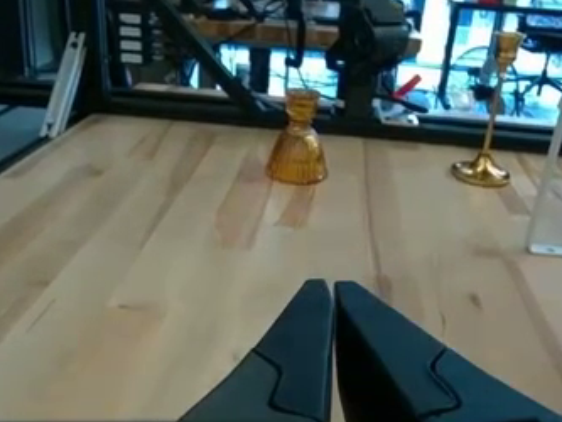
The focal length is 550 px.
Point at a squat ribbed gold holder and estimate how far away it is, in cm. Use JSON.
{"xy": [296, 162], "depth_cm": 58.3}
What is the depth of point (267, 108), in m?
0.748
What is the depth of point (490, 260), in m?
0.460
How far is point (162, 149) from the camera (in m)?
0.649
